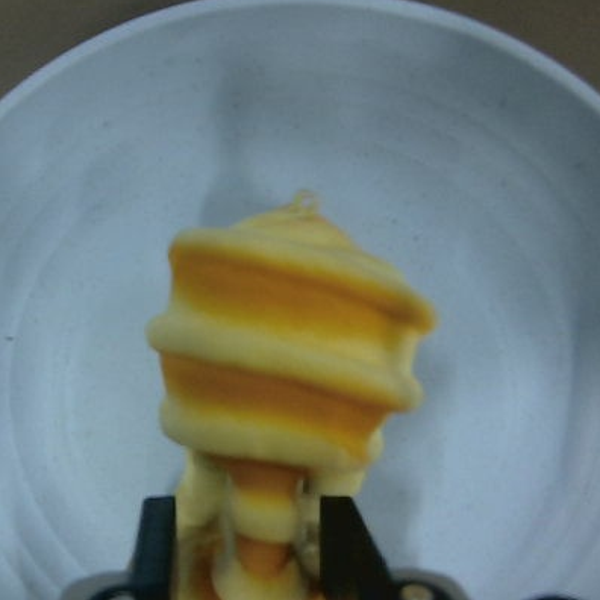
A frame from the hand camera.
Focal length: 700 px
With respect to the gripper tips, the lateral displacement of the white bowl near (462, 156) is 5 cm to the right.
The white bowl lies ahead of the gripper tips, along the gripper axis, by 2 cm.
To aim directly at the white bowl, the end effector must shift, in its own camera frame, up.
